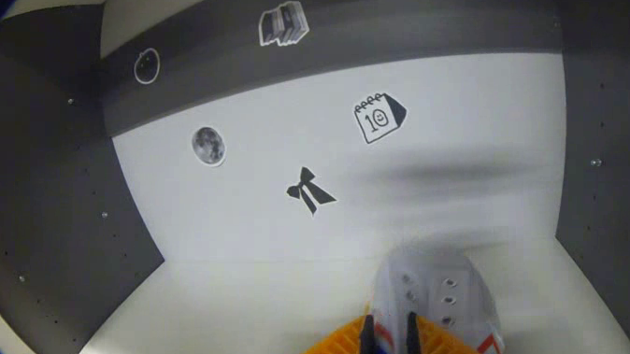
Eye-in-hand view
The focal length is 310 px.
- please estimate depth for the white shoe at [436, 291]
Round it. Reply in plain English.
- In camera coordinates, the white shoe at [436, 291] has a depth of 17 centimetres.
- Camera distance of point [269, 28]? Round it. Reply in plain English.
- The camera is separated from point [269, 28] by 22 centimetres.
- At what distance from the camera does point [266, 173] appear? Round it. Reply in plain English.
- Measured from the camera, point [266, 173] is 27 centimetres away.
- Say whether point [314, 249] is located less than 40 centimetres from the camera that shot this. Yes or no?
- Yes.
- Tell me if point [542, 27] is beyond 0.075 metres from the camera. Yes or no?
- Yes.
